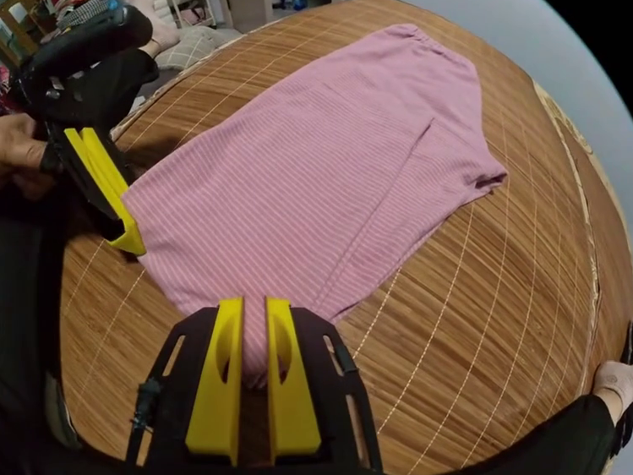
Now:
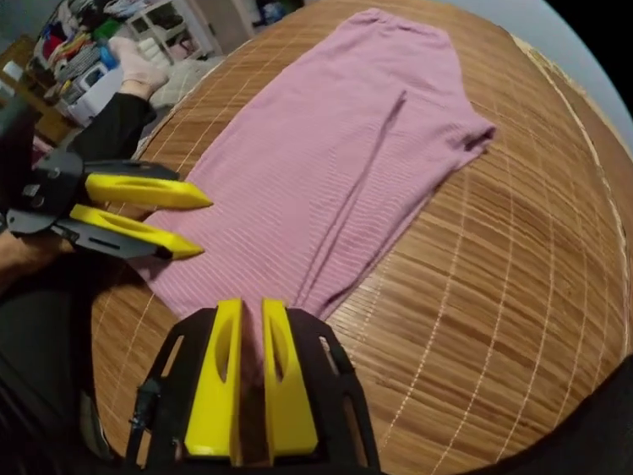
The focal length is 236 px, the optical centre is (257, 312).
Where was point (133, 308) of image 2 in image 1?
[115, 285]
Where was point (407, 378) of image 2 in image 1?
[396, 390]
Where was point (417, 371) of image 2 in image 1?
[406, 385]
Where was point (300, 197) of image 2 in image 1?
[323, 199]
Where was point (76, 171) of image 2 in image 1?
moved
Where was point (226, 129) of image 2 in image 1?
[246, 107]
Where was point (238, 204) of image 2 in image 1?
[255, 191]
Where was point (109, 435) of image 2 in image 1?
[77, 423]
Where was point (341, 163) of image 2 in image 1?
[367, 174]
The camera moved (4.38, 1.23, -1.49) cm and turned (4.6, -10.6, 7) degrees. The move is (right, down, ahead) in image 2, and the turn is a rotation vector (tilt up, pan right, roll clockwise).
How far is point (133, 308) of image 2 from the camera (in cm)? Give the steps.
In image 1: (115, 285)
Lens distortion: too large to triangulate
Depth ≈ 27.3 cm
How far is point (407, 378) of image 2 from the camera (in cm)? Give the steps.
In image 1: (396, 390)
Lens distortion: too large to triangulate
Depth ≈ 17.2 cm
